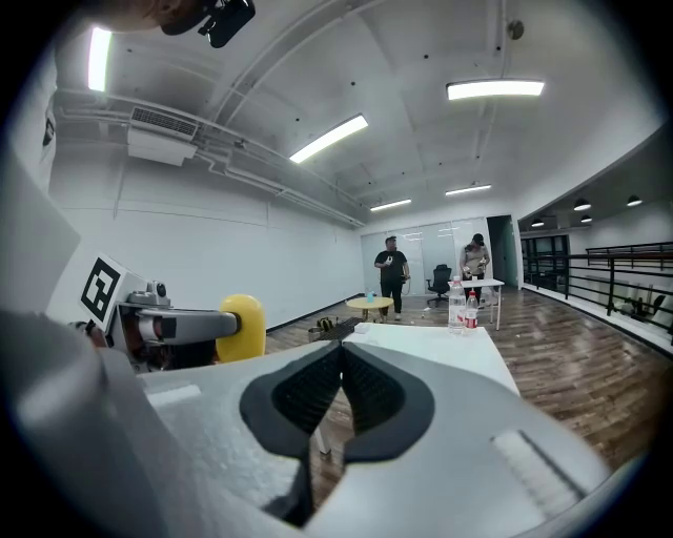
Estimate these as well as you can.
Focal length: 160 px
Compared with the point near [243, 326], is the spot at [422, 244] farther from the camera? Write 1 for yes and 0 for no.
1

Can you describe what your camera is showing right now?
A fisheye view past a gripper's dark jaws shows a large white-walled room with a wood-look floor, a white table holding bottles, and two people standing in the background.

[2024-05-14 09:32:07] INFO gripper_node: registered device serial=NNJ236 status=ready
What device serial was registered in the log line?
NNJ236

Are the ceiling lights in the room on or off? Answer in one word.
On

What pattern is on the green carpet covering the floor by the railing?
There's no green carpet; the floor is brown wood-look planks.

